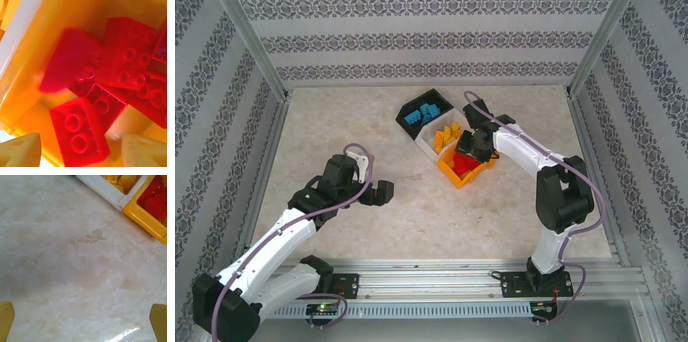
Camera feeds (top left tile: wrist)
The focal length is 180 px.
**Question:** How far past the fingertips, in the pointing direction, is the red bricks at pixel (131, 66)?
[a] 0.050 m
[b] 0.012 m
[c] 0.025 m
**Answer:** [a] 0.050 m

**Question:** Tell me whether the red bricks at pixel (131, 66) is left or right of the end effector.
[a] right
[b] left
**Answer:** [a] right

